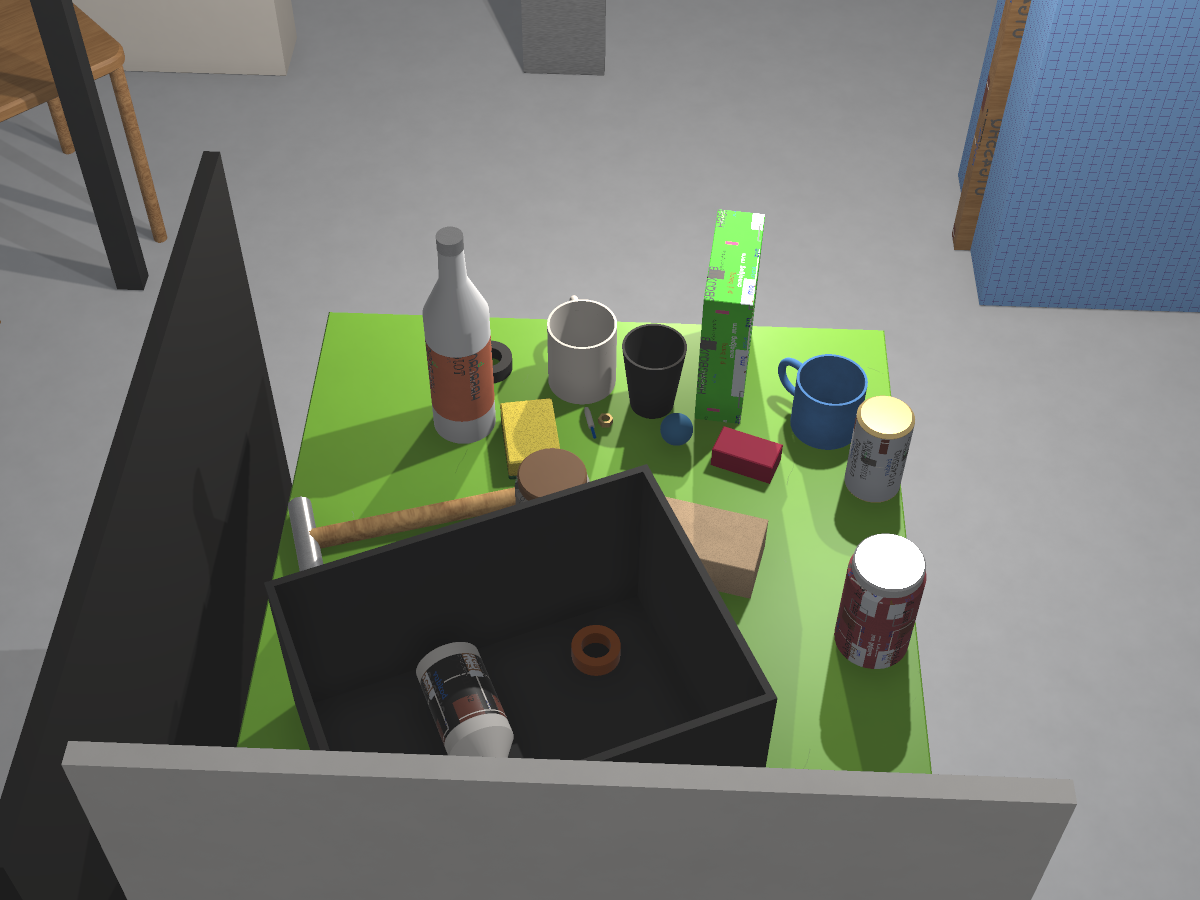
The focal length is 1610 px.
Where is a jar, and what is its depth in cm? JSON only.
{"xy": [880, 601], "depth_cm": 164.6}
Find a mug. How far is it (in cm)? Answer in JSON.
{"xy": [826, 387], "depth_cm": 198.2}
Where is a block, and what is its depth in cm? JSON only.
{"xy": [746, 455], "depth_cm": 189.9}
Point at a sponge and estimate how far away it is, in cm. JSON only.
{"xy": [527, 430], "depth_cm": 192.1}
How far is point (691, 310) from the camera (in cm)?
321.4
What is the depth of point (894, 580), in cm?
164.0
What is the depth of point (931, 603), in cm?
275.3
